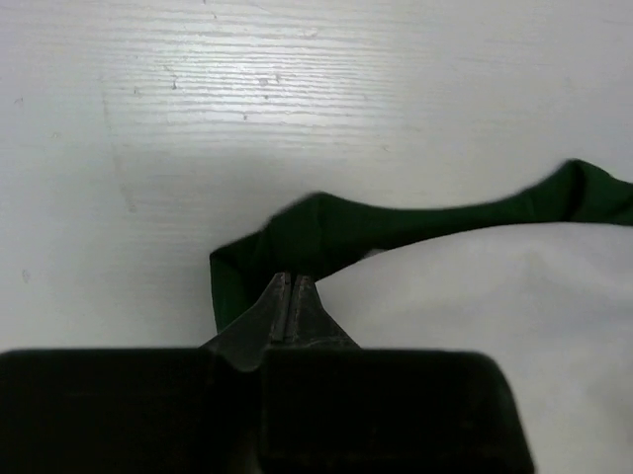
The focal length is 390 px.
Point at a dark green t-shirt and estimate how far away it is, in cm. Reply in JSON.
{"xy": [336, 232], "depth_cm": 20.7}
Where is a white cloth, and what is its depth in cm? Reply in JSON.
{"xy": [495, 316], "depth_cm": 19.2}
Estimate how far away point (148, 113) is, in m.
0.181
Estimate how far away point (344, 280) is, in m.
0.184
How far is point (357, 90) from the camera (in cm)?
19.4
